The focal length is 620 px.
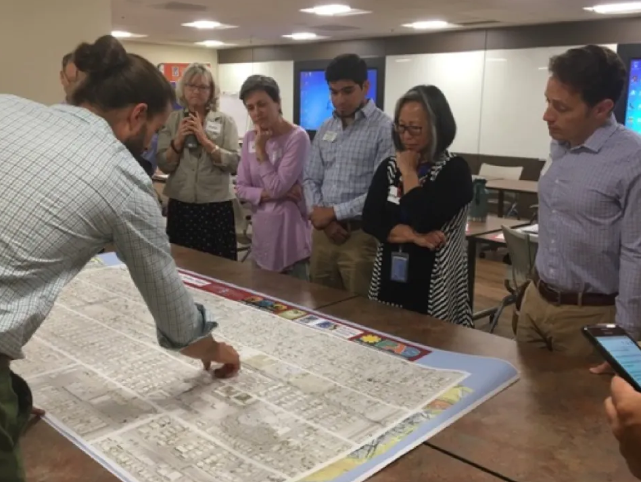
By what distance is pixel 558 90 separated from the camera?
1843mm

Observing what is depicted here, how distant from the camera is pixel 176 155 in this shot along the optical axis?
3155 mm

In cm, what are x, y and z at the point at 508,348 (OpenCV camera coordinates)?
(49, 28, 161)

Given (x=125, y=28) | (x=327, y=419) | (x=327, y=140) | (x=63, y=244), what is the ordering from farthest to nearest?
(x=125, y=28)
(x=327, y=140)
(x=327, y=419)
(x=63, y=244)

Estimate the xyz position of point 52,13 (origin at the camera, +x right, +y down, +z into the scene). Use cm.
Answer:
(-177, -150, 406)

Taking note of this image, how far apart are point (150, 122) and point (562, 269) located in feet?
4.33

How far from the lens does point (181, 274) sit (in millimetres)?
2213

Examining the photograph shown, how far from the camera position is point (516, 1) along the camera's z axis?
5.94 meters

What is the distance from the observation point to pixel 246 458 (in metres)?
1.10

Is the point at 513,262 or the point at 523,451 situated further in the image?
the point at 513,262

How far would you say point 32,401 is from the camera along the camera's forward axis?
3.56 ft

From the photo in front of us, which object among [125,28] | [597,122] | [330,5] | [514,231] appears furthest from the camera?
[125,28]

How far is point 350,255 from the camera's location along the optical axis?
259 cm

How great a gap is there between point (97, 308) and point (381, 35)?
26.6 ft

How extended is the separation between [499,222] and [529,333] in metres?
2.16

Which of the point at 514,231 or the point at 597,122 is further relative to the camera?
the point at 514,231

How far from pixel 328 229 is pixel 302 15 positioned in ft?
17.0

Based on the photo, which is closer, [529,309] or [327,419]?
[327,419]

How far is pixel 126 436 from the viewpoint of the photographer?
1.18 meters

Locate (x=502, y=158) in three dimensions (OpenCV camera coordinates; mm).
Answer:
(2450, -1106, 8313)

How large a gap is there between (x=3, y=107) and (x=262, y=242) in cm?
201

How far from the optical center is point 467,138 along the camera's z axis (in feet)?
28.6

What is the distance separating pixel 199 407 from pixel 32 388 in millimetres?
392
